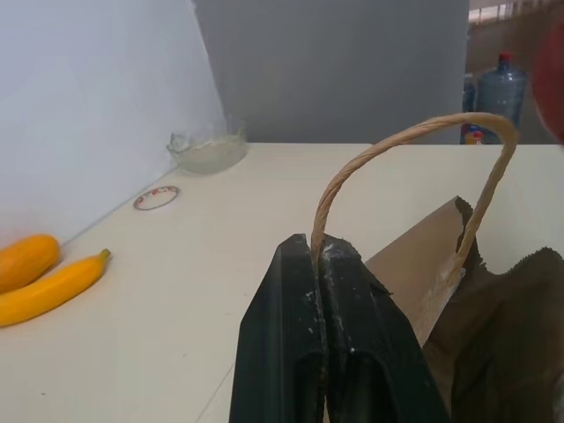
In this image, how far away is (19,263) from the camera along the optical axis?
483mm

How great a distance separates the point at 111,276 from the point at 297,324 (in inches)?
18.82

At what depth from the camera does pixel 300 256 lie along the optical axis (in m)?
0.079

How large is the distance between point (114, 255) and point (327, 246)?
0.512 meters

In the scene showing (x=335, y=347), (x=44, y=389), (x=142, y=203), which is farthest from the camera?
(x=142, y=203)

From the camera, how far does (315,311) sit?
64 mm

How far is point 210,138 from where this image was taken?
804 millimetres

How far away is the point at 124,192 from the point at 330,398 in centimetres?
69.6

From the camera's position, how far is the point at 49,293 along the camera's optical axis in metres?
0.435

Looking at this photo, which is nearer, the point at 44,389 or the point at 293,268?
the point at 293,268

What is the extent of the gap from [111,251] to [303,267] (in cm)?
53.0

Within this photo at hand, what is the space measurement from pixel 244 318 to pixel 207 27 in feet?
2.759

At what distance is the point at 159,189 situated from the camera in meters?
0.692

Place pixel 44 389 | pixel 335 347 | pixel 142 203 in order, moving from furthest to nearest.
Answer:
pixel 142 203
pixel 44 389
pixel 335 347

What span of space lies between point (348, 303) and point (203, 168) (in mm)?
673

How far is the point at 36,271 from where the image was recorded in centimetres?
49.8

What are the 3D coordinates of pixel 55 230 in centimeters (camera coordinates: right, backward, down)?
(-37.4, -57.2, 2.5)

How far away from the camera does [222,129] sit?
84.2 cm

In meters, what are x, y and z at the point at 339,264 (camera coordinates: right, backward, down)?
(0.013, -0.075, 0.011)

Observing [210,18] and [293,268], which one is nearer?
[293,268]

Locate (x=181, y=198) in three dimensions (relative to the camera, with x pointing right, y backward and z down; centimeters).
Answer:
(-18.4, -64.2, -3.0)

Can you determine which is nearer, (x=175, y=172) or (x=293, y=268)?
(x=293, y=268)

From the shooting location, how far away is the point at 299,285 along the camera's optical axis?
0.070 m
